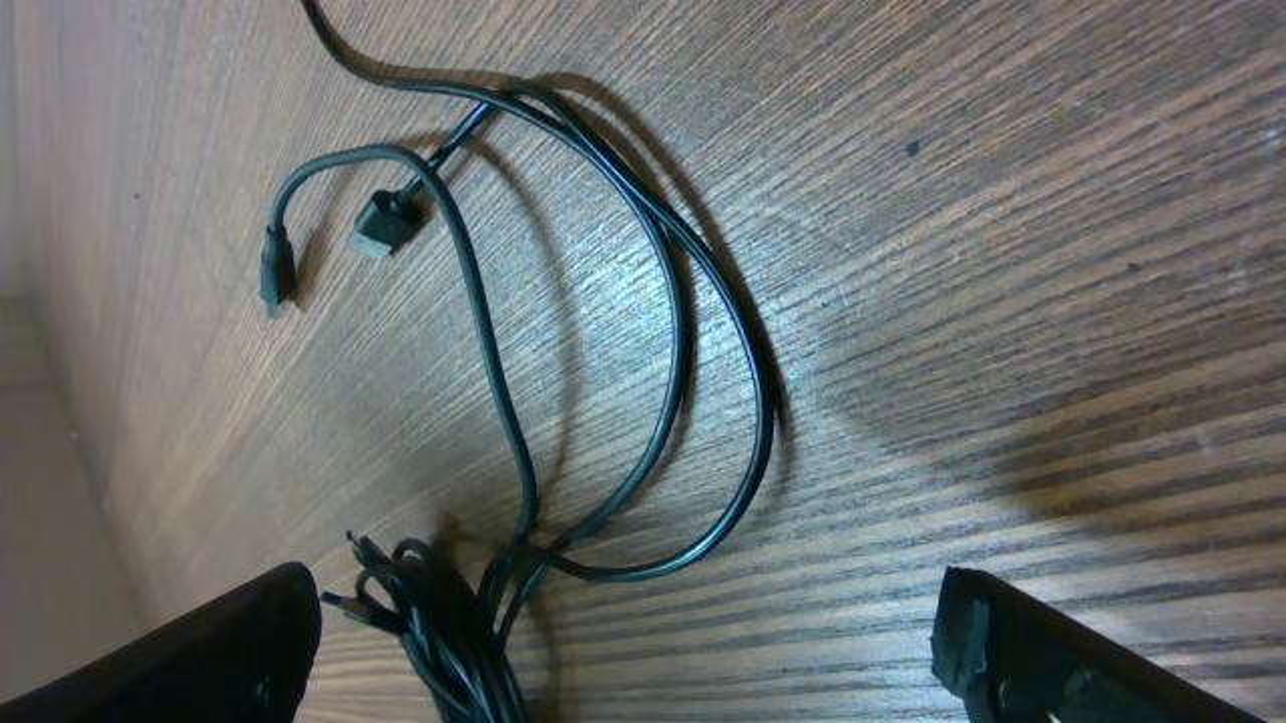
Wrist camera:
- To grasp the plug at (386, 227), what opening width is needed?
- ~1.7 cm
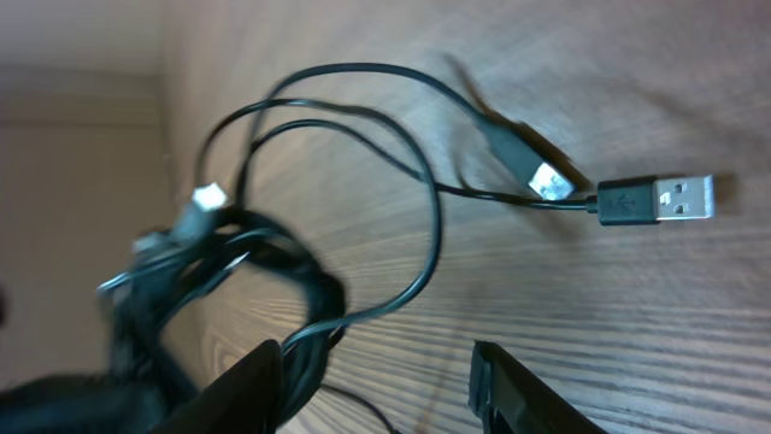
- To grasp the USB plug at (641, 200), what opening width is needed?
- ~1.4 cm
